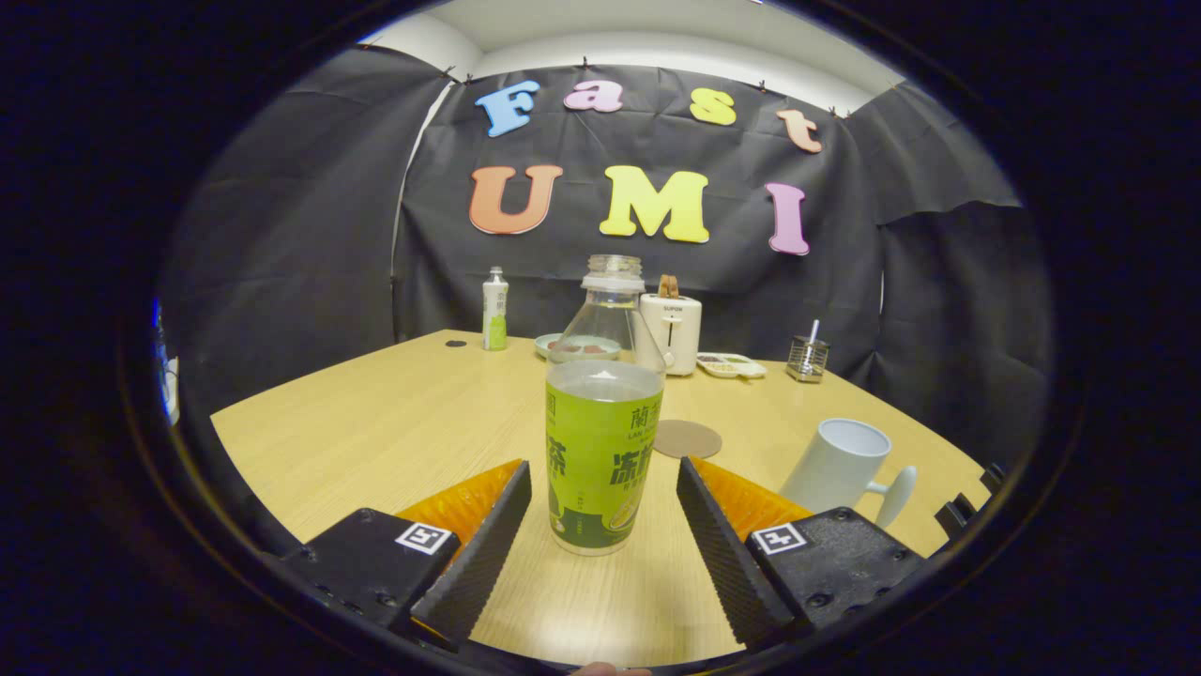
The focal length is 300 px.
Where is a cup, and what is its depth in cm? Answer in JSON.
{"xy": [836, 470], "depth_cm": 14.5}
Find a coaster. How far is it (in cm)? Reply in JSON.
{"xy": [686, 437], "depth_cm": 34.7}
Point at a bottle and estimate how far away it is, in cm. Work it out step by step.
Position in the image: (606, 367)
Edge pixels: (546, 401), (659, 409)
Span in pixels = sqrt((659 - 546)^2 + (409 - 401)^2) = 113 px
True span: about 5.5 cm
Depth = focal length * true span / span in pixels = 300 * 5.5 / 113 = 14.6 cm
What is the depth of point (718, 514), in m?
0.090
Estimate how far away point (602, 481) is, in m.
0.144
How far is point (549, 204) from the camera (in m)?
0.842
